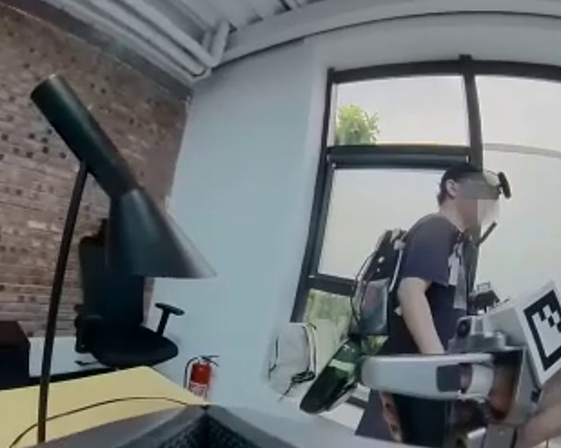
Operator: From the camera, how far is pixel 258,372?
Robot: Approximately 149 centimeters.
Operator: Checking: how far is pixel 255,312 from my camera right now?
Robot: Approximately 161 centimeters.
Operator: What distance separates pixel 133,131 from the camera?
Robot: Approximately 183 centimeters.
Operator: Give me the depth of pixel 280,242.
Robot: Approximately 167 centimeters.
Operator: What's the depth to pixel 302,220?
Robot: Approximately 177 centimeters.
Operator: Give me the direct distance from pixel 167,176 to pixel 251,370.
Robot: Approximately 164 centimeters.
Operator: Of pixel 251,370 and pixel 167,176, which sits deeper in the scene?
Robot: Pixel 167,176.
